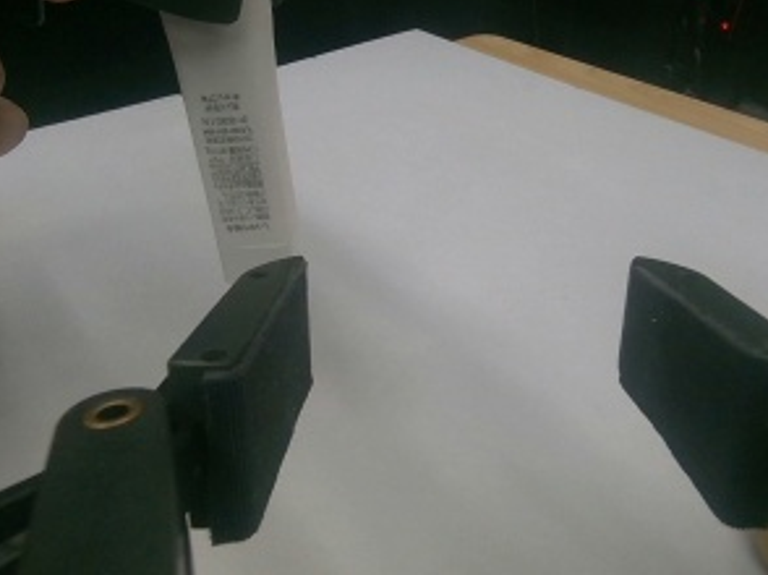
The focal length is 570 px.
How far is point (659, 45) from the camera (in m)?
1.395
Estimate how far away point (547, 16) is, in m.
1.379
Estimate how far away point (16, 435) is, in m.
0.202
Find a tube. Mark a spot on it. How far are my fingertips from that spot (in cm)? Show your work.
Where the fingertips would meet: pixel (453, 294), depth ~ 11.2 cm
Tube: pixel (239, 145), depth ~ 13.6 cm
Ahead = object depth - fingertip depth = 13.6 - 11.2 = 2.4 cm
Right of the fingertips ~ -5.0 cm
Down from the fingertips ~ -3.4 cm
Straight-line distance = sqrt(ahead**2 + right**2 + down**2) = sqrt(2.4**2 + (-5.0)**2 + (-3.4)**2) = 6.5 cm
